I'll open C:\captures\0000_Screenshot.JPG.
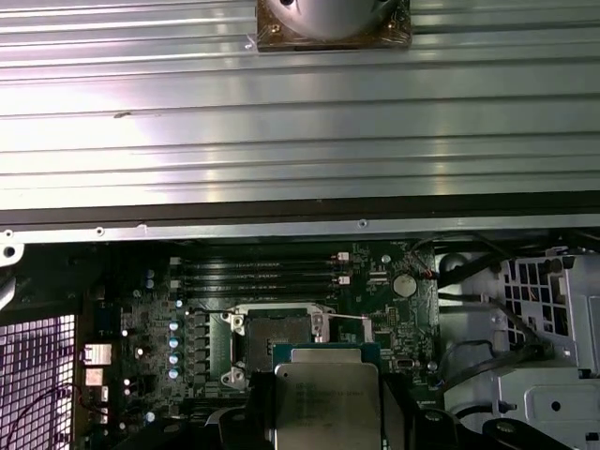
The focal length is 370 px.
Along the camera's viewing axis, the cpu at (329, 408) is 143 millimeters out.
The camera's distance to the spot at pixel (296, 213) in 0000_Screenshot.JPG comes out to 192 millimeters.
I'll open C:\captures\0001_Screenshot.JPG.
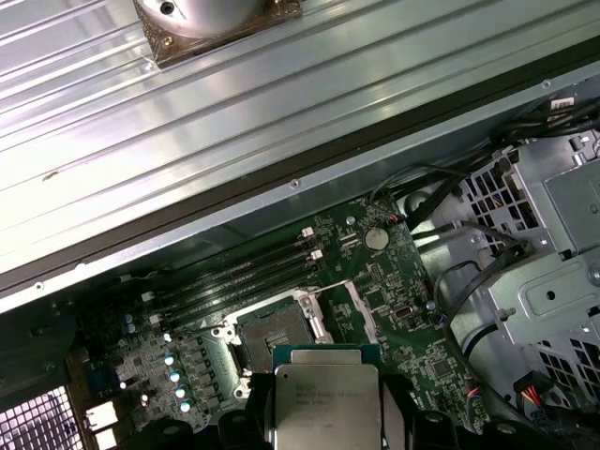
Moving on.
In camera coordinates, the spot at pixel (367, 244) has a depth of 324 millimeters.
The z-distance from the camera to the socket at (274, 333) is 320 millimeters.
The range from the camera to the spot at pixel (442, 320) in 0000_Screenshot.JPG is 342 millimeters.
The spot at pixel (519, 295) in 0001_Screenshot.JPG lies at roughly 239 millimeters from the camera.
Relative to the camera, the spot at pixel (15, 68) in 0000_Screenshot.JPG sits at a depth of 400 millimeters.
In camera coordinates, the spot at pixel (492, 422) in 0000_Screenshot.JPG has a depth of 101 millimeters.
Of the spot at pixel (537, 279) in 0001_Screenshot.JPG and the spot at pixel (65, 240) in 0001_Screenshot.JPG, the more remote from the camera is the spot at pixel (65, 240) in 0001_Screenshot.JPG.
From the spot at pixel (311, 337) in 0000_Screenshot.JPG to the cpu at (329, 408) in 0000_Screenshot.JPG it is 185 millimeters.
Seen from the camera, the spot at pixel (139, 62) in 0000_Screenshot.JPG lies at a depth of 395 millimeters.
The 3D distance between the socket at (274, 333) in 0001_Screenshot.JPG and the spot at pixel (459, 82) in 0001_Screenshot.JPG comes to 303 millimeters.
